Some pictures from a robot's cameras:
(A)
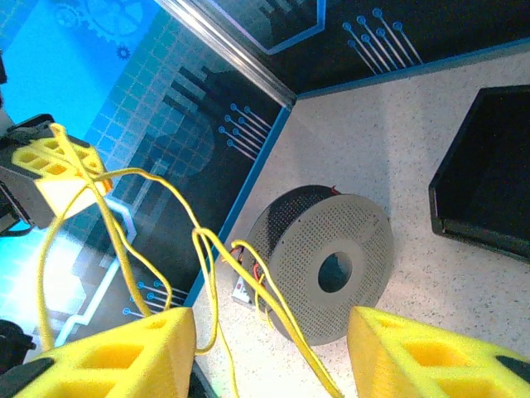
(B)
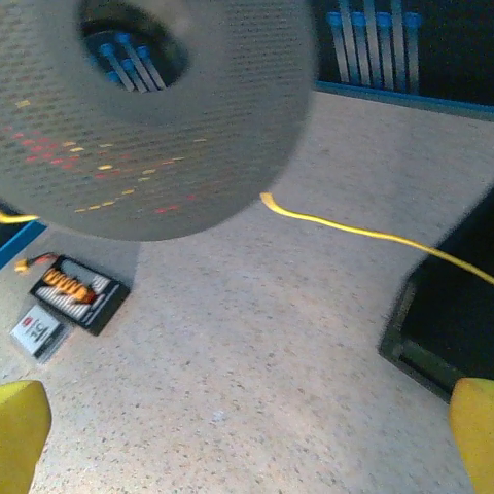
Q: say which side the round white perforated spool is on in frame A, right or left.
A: right
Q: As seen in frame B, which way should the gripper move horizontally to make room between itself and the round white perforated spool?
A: right
